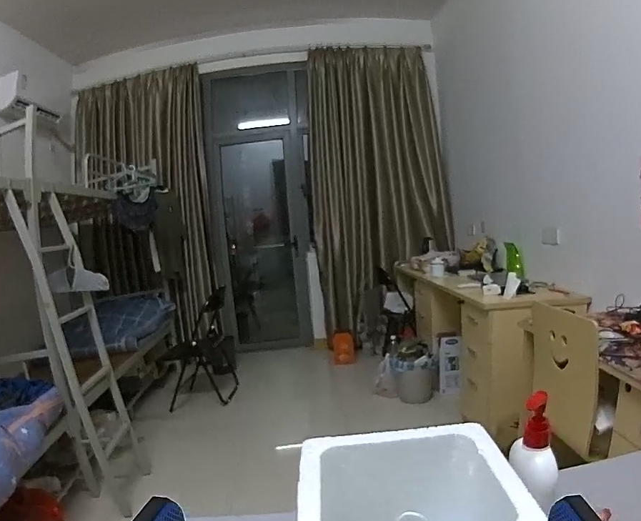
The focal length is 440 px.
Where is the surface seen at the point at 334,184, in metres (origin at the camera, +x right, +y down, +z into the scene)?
(0.108, -0.664, 3.811)

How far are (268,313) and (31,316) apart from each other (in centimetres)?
211.6

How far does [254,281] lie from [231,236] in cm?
46.7

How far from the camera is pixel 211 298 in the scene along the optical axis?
2.807 m

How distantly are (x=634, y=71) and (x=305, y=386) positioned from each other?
274.1 cm

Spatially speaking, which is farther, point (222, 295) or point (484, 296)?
point (222, 295)

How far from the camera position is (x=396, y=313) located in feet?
10.430

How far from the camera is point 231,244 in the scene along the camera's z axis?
3.985m

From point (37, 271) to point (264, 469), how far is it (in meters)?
1.381

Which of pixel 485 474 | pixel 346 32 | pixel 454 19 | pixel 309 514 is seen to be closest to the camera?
pixel 309 514

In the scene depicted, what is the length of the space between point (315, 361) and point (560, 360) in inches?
100.21

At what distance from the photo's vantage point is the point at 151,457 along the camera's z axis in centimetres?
212.5

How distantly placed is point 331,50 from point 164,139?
1.663 meters

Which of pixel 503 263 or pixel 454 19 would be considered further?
pixel 454 19

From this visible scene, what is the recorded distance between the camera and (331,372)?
325.3cm

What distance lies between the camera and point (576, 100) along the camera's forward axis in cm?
182.1

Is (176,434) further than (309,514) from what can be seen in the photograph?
Yes

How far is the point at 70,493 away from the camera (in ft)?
5.738

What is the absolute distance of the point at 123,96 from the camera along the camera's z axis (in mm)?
3677

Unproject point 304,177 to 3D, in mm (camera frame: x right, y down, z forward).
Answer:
(-155, -757, 3959)

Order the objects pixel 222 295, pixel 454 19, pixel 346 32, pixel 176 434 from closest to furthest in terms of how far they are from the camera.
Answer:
1. pixel 176 434
2. pixel 222 295
3. pixel 454 19
4. pixel 346 32

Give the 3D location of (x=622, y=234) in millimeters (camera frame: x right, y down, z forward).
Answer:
(1266, -189, 1576)

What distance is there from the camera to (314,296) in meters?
3.967
